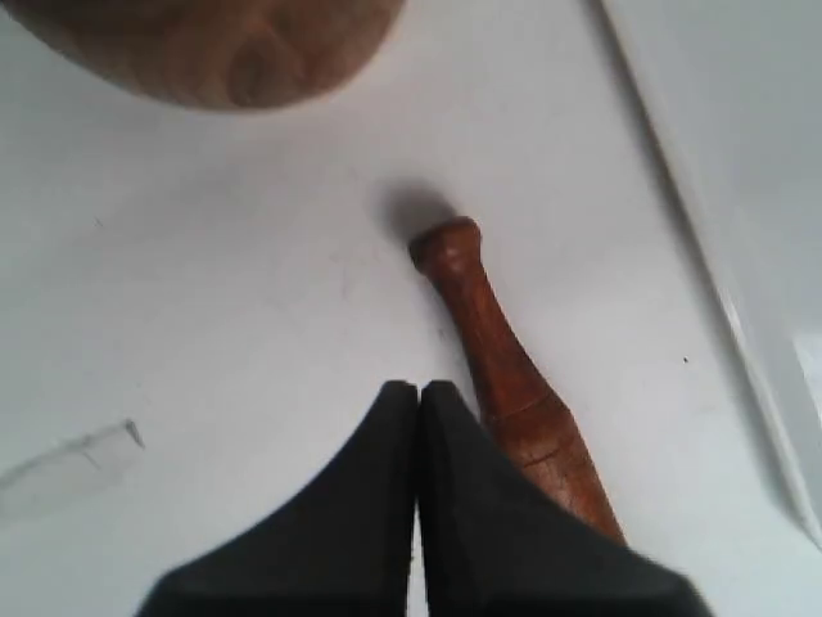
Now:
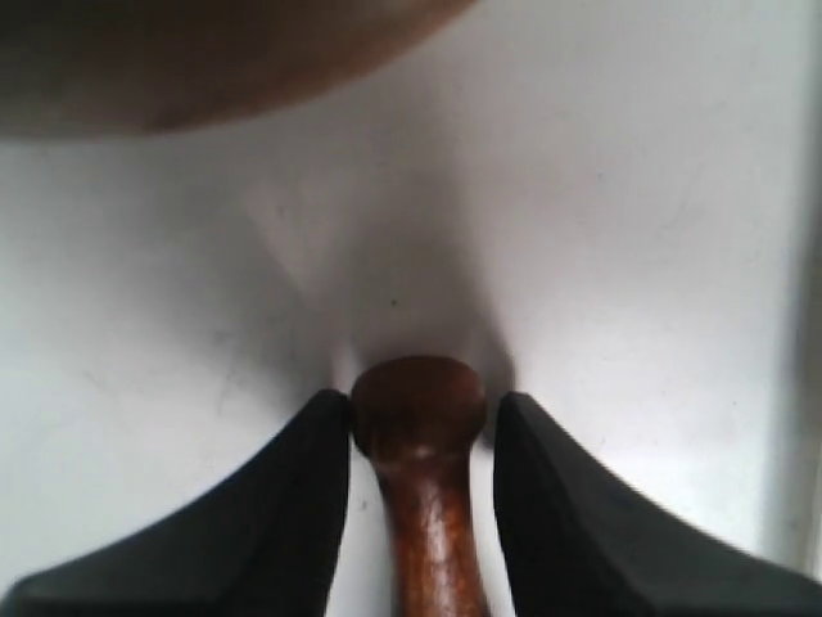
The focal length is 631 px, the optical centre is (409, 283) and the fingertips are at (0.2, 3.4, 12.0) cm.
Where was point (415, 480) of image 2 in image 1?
[452, 267]
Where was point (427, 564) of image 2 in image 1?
[474, 315]
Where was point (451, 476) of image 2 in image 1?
[471, 260]
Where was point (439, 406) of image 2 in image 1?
[453, 234]
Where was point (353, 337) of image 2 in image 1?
[400, 233]
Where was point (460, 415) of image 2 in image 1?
[467, 237]
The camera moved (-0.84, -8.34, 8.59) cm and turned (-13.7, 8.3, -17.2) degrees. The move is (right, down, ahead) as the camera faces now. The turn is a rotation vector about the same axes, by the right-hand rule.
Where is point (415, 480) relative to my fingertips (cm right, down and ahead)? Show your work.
Match in image 1: (452, 267)
Lens distortion: small
Corrected for the turn = (452, 267) rotated by (13.7, -8.3, 17.2) degrees = (387, 114)
Parallax in y = 114 - 480 = -366 px
Pixels from centre = 114 - 283 = -169 px
Depth = (focal length × move down - pixels from centre × move ahead) / parallax = (631 × (-8.34) - (-169) × 8.59) / (-366) = (-5262.54 - (-1451.71)) / (-366) = -3810.83 / (-366) = 10.4 cm
Right of the camera = (x - centre x) × depth / focal length = (415 - 409) × 10.4 / 631 = 0.1 cm
Down from the camera = (y - centre y) × depth / focal length = (480 - 283) × 10.4 / 631 = 3.2 cm
From the fingertips = (right, down, depth) - fingertips = (0.1, 3.2, 10.4) - (0.2, 3.4, 12.0) = (-0.1, -0.2, -1.6) cm
Between the fingers? yes
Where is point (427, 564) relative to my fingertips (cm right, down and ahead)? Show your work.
Match in image 1: (474, 315)
Lens distortion: small
Corrected for the turn = (474, 315) rotated by (13.7, -8.3, 17.2) degrees = (394, 169)
Parallax in y = 169 - 564 = -395 px
Pixels from centre = 169 - 283 = -114 px
Depth = (focal length × move down - pixels from centre × move ahead) / parallax = (631 × (-8.34) - (-114) × 8.59) / (-395) = (-5262.54 - (-979.26)) / (-395) = -4283.28 / (-395) = 10.8 cm
Right of the camera = (x - centre x) × depth / focal length = (427 - 409) × 10.8 / 631 = 0.3 cm
Down from the camera = (y - centre y) × depth / focal length = (564 - 283) × 10.8 / 631 = 4.8 cm
From the fingertips = (right, down, depth) - fingertips = (0.3, 4.8, 10.8) - (0.2, 3.4, 12.0) = (0.1, 1.4, -1.2) cm
Between the fingers? yes
